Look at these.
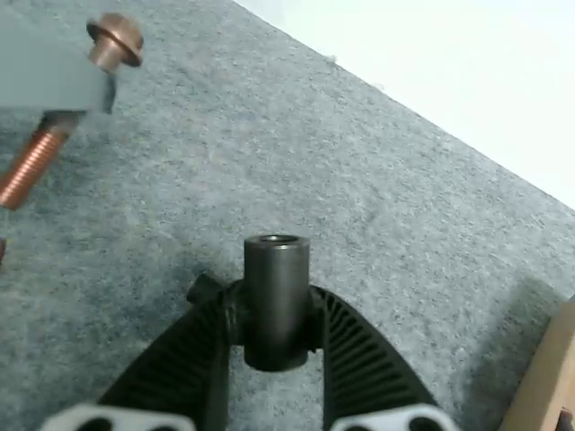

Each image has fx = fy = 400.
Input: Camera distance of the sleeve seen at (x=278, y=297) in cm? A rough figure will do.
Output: 11 centimeters.
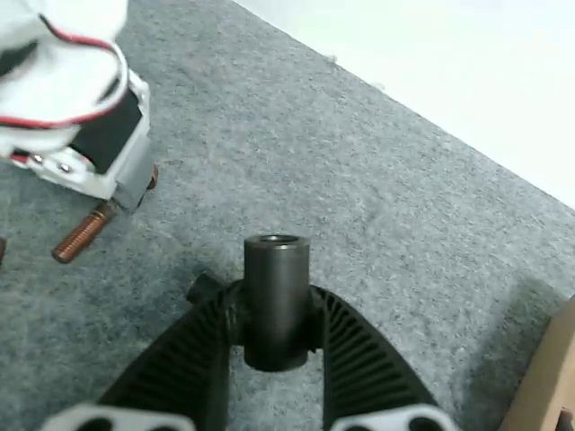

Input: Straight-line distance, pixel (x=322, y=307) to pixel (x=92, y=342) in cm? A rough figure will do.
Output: 12 centimeters.
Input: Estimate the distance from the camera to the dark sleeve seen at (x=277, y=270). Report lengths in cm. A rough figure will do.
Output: 10 centimeters.
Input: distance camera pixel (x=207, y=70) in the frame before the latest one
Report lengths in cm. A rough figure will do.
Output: 36 centimeters.
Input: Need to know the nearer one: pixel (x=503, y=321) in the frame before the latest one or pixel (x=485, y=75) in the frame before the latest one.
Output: Pixel (x=503, y=321) in the frame before the latest one.
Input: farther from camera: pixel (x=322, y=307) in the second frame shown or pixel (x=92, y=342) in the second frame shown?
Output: Pixel (x=92, y=342) in the second frame shown.
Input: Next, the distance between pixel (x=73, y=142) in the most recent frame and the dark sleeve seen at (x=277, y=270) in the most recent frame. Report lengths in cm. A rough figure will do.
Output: 10 centimeters.
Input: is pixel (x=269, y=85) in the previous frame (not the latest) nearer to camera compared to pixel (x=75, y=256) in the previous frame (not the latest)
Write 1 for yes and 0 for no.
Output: 0
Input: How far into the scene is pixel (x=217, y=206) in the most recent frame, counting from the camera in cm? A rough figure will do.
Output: 25 centimeters.
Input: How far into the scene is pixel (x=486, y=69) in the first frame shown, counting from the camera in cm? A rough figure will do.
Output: 38 centimeters.
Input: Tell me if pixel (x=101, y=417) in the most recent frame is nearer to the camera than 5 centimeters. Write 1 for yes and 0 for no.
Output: 0
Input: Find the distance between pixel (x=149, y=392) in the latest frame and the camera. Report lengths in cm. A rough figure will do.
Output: 7 centimeters.
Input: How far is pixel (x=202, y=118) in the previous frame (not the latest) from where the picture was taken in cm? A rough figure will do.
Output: 31 centimeters.
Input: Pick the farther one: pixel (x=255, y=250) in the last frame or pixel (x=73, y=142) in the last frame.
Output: Pixel (x=73, y=142) in the last frame.
